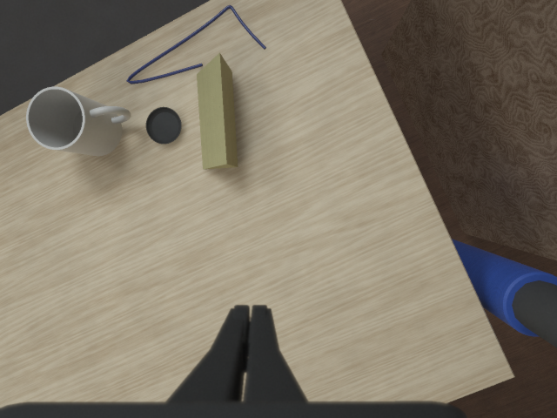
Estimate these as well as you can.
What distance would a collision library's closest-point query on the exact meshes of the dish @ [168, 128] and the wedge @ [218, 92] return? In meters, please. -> ~0.026 m
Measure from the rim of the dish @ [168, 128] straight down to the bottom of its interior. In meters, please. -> ~0.006 m
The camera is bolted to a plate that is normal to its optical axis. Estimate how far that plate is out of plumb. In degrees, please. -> ~84°
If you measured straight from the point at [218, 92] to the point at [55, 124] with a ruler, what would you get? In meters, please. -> ~0.243 m
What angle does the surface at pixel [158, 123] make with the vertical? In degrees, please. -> ~90°
